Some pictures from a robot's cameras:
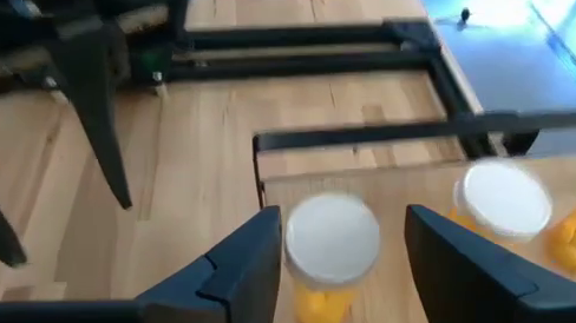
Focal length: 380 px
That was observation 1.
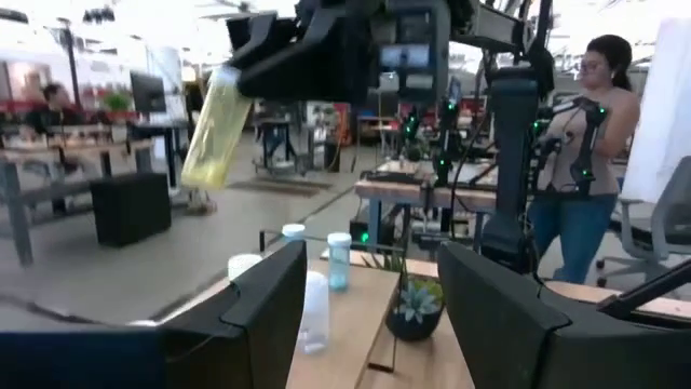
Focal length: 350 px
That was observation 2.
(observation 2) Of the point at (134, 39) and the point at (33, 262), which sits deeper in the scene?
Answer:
the point at (134, 39)
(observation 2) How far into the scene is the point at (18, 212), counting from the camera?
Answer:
268.1 cm
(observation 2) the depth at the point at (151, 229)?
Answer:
322.1 cm
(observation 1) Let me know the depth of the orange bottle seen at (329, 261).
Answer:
9.8 cm
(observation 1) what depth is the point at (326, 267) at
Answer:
9.7 cm
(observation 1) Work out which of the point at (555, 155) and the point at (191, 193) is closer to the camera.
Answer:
the point at (555, 155)
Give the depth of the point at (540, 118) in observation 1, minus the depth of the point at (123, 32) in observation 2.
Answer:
-418.4 cm
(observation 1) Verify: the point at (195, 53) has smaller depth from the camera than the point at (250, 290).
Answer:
nope
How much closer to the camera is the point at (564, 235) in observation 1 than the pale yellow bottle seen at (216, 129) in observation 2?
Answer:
3.3 cm
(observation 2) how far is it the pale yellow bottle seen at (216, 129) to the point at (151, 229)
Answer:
352.0 cm
